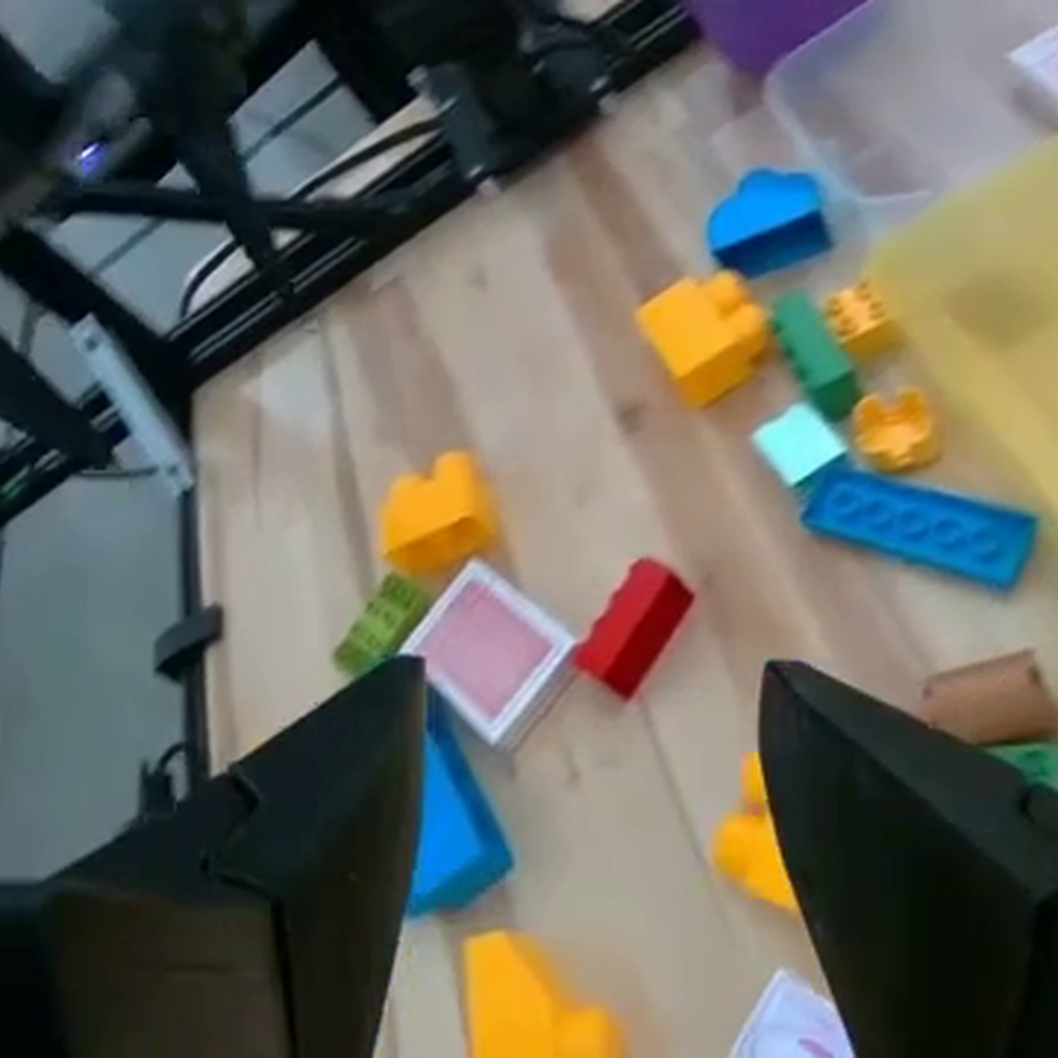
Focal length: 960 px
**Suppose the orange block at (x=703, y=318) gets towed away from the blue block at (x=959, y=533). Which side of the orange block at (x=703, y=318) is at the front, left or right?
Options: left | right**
left

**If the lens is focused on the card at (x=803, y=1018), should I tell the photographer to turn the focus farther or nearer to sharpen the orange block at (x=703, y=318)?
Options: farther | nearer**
farther

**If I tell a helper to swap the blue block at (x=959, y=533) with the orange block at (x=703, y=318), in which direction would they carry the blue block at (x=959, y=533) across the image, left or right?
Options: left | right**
left

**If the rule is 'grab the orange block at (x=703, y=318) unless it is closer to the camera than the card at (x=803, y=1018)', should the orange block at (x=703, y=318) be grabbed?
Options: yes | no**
yes

